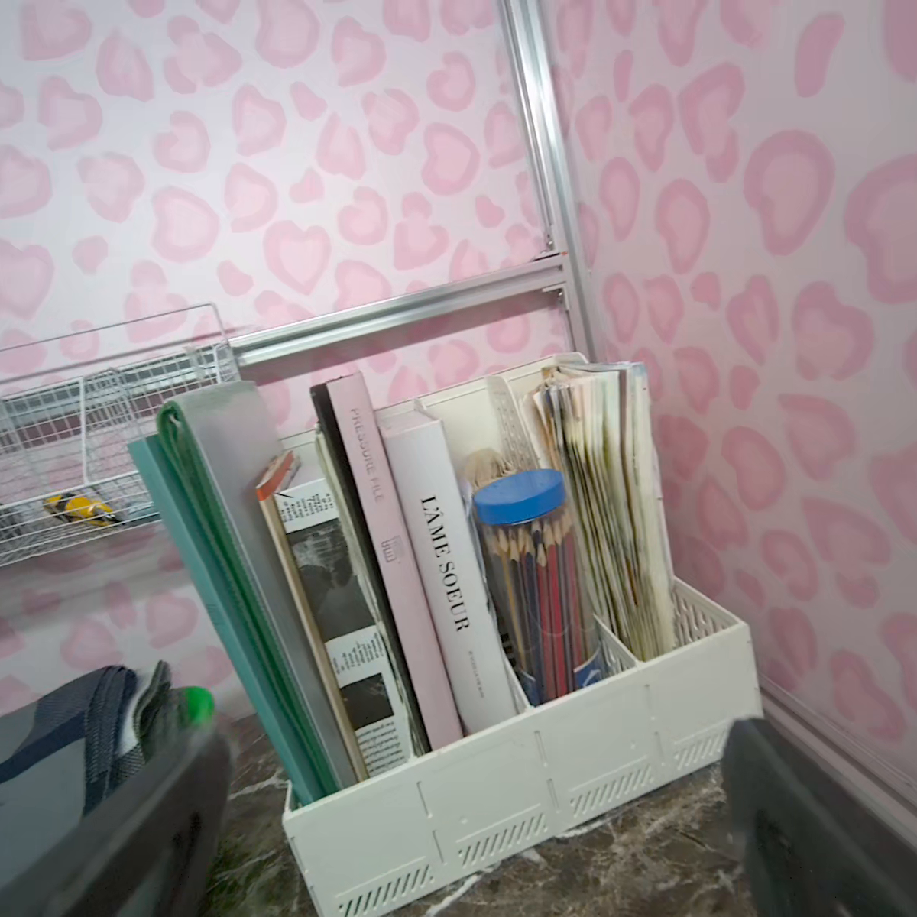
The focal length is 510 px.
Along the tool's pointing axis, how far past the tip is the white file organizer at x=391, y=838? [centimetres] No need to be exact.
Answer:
Approx. 13 cm.
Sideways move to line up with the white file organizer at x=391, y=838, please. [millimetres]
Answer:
Just about 51 mm left.
